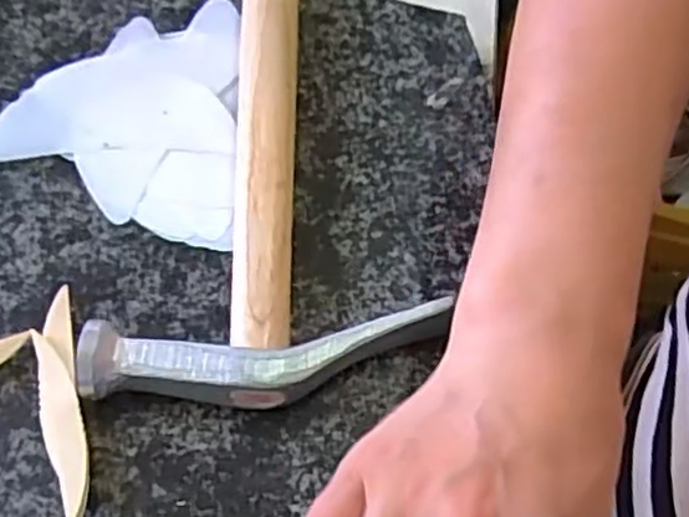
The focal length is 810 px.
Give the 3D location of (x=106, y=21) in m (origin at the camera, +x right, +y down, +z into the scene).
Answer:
(-0.114, -0.109, 0.411)

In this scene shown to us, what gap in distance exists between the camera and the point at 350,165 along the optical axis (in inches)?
14.75

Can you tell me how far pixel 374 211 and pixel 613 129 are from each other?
11.4 cm

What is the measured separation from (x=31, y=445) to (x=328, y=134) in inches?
7.39

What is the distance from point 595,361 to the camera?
0.255m

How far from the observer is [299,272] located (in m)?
0.345

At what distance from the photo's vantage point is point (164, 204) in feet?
1.170

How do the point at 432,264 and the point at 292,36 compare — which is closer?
the point at 432,264

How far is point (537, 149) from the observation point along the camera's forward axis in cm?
27.9

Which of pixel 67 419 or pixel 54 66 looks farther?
pixel 54 66

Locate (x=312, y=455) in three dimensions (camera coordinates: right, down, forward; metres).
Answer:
(-0.012, 0.076, 0.304)

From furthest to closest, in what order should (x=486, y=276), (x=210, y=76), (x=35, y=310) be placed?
(x=210, y=76) → (x=35, y=310) → (x=486, y=276)

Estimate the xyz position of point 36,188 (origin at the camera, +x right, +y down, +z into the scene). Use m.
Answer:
(-0.134, -0.029, 0.361)

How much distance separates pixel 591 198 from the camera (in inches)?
10.80

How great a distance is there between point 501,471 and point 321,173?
0.601 feet

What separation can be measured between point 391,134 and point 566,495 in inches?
8.03

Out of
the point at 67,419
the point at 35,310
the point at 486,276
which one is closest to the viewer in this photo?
the point at 486,276

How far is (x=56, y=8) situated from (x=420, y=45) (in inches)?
6.90

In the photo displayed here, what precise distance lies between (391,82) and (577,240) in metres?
0.160

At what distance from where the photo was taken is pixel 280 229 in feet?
1.093

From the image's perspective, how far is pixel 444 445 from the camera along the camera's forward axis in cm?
23.6

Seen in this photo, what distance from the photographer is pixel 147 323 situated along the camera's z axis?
1.082 ft
